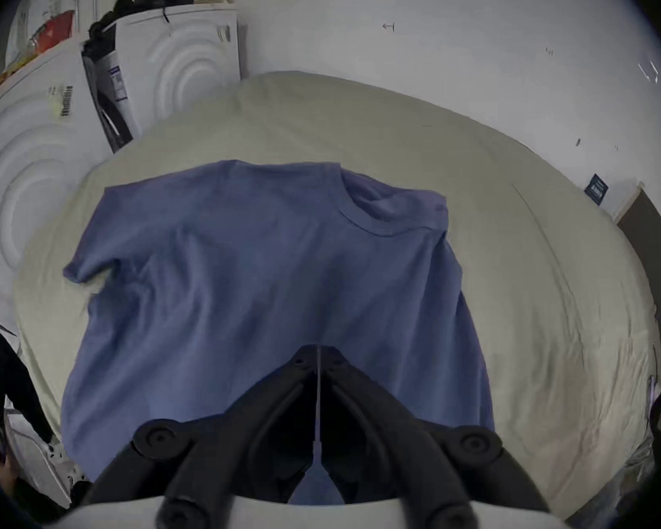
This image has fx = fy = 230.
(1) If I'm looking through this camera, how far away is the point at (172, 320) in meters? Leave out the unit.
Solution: 0.14
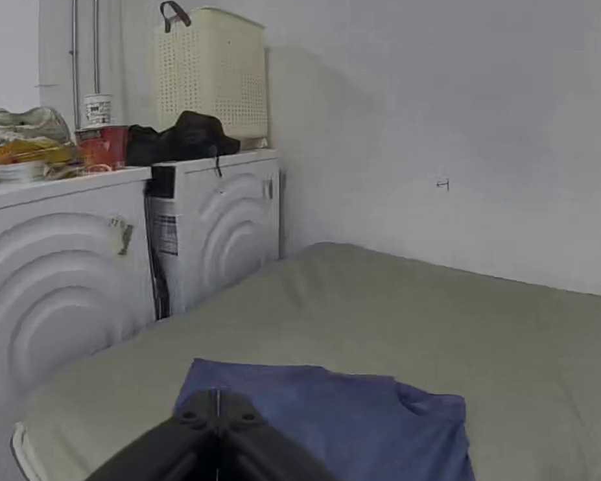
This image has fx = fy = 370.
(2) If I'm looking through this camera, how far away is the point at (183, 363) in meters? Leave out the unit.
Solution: 0.63
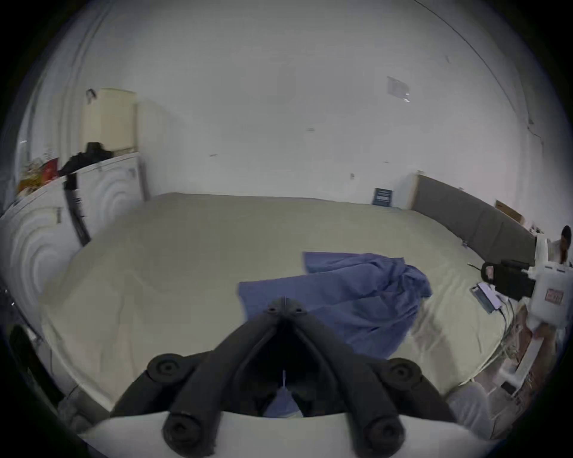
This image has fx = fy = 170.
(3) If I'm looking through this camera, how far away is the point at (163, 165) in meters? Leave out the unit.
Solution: 1.00
